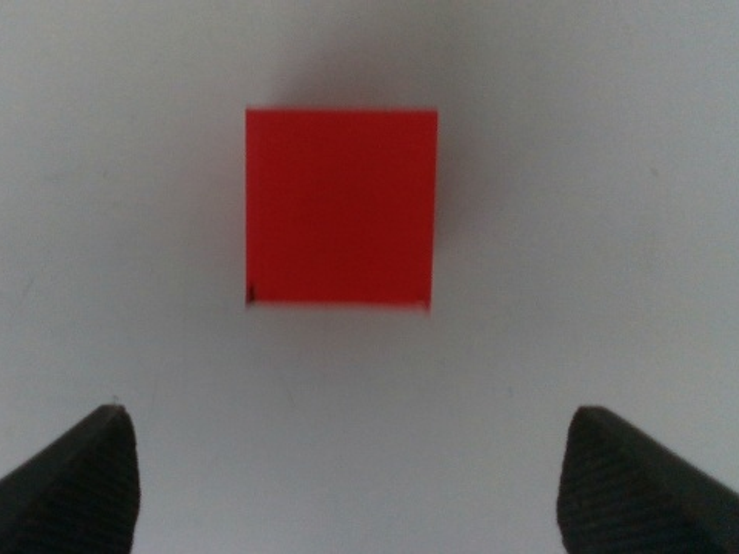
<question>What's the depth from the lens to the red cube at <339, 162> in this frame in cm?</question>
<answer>About 17.9 centimetres</answer>
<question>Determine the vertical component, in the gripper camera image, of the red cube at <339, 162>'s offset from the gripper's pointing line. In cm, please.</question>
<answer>Up by 3.6 centimetres</answer>
